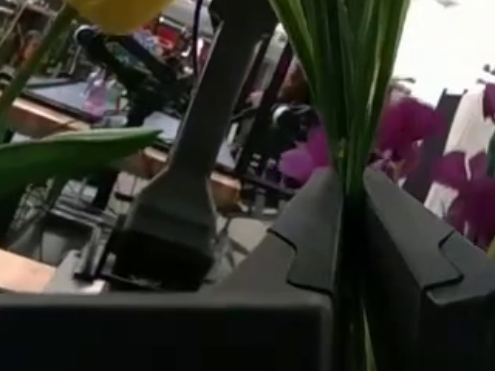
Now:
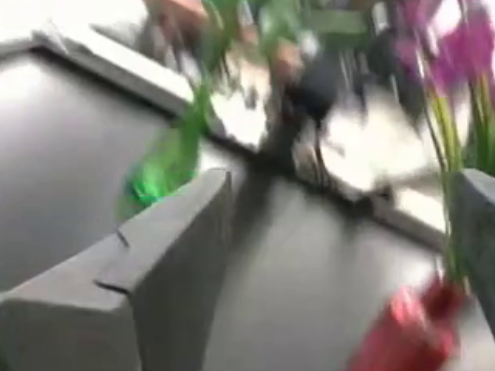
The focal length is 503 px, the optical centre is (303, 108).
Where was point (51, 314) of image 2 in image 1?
on the gripper
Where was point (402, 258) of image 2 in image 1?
out of view
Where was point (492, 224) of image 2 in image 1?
on the gripper
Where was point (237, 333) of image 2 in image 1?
out of view
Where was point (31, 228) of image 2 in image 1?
out of view
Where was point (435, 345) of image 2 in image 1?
out of view
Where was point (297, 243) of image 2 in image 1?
out of view
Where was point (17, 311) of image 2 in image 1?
on the gripper
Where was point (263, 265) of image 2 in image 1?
out of view
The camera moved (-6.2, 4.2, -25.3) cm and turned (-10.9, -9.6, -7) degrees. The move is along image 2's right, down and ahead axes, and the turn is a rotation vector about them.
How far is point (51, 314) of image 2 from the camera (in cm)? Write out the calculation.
Match in image 1: it moves with the camera, so can't triangulate
Depth by eye ≈ 4.2 cm
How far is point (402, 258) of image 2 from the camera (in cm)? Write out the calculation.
Match in image 1: out of view, so can't triangulate
Depth by eye ≈ 66.0 cm
